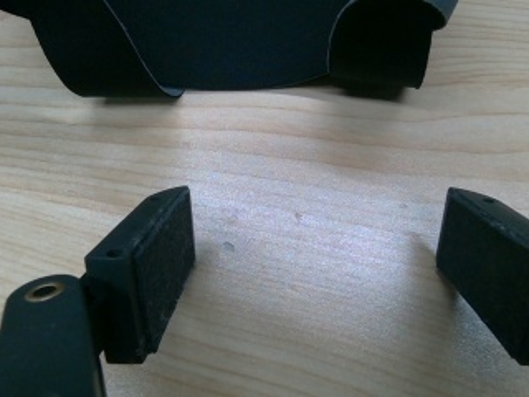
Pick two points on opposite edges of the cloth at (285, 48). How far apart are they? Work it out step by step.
Real size ≈ 11.6 cm
Endpoints: (42, 48), (428, 48)
Size in the image = 428 − 42 = 386 px
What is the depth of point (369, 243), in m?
0.109
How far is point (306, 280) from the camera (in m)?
0.104
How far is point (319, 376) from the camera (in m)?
0.092
